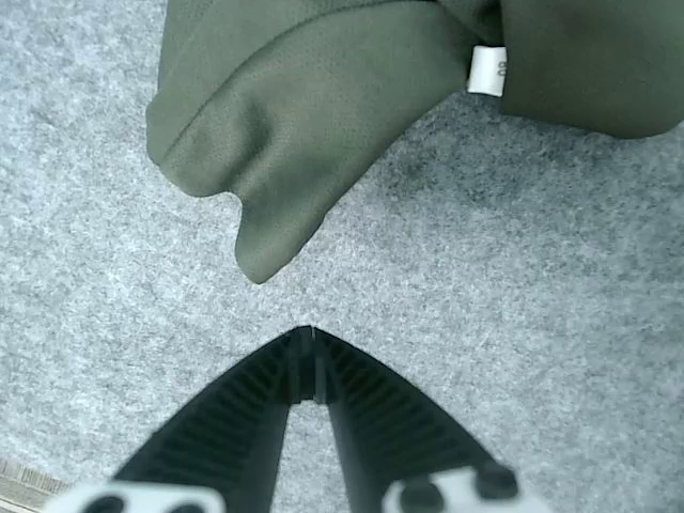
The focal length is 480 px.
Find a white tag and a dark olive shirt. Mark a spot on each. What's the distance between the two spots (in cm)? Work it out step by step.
White tag: pixel (488, 70), depth: about 13.6 cm
Dark olive shirt: pixel (322, 129), depth: about 13.1 cm
Offset in the image plane: about 5.0 cm
Depth offset = 13.6 - 13.1 = 0.5 cm
Straight-line distance = sqrt(offset in the image plane^2 + depth offset^2) = sqrt(5.0^2 + 0.5^2) = 5.0 cm
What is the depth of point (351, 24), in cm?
12.1
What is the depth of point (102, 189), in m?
0.17
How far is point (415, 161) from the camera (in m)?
0.17
